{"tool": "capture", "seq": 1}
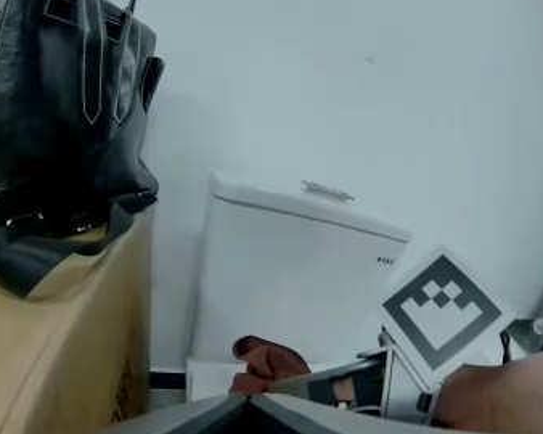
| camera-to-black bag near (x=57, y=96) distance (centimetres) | 19.2 |
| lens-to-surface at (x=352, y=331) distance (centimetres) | 44.5 |
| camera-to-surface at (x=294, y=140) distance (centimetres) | 52.4 |
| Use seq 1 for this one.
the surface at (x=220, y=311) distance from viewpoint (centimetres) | 35.4 |
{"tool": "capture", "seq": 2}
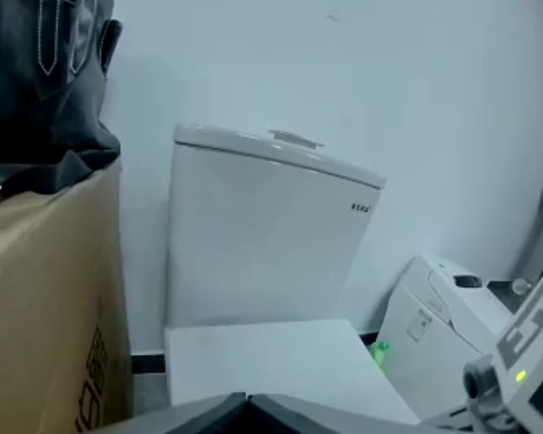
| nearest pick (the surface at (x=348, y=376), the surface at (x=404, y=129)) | surface at (x=348, y=376) |
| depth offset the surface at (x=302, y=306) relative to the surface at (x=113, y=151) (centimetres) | 12.8 |
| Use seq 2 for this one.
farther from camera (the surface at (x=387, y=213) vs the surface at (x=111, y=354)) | surface at (x=387, y=213) |
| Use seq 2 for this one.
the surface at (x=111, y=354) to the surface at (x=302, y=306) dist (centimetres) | 36.5 |
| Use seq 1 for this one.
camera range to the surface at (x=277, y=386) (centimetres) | 16.8 |
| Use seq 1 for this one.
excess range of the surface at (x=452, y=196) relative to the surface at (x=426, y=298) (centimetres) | 58.1 |
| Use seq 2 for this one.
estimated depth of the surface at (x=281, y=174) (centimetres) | 34.6 |
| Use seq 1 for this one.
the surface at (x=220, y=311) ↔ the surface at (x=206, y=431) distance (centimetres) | 31.0 |
